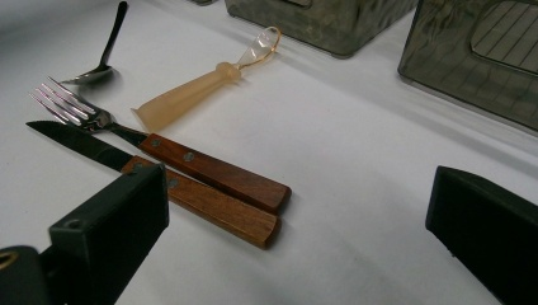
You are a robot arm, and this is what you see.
Prompt: Please work out how wide the brown riveted handle at (265, 193) is.
Response: 1.4 centimetres.

Prompt: Of the two, the knife at (248, 221) and the translucent amber spoon at (165, 108), which is closest to the camera?
(A) the knife
(B) the translucent amber spoon
Response: A

Prompt: How far would I have to move to get from the brown riveted handle at (265, 193) to the knife at (248, 221) in a straight line?
Response: 1.7 centimetres.

Prompt: Estimate how far from the lens the brown riveted handle at (265, 193) is.
(A) 8.2 centimetres
(B) 13.6 centimetres
(C) 2.9 centimetres
(D) 4.9 centimetres
Response: B

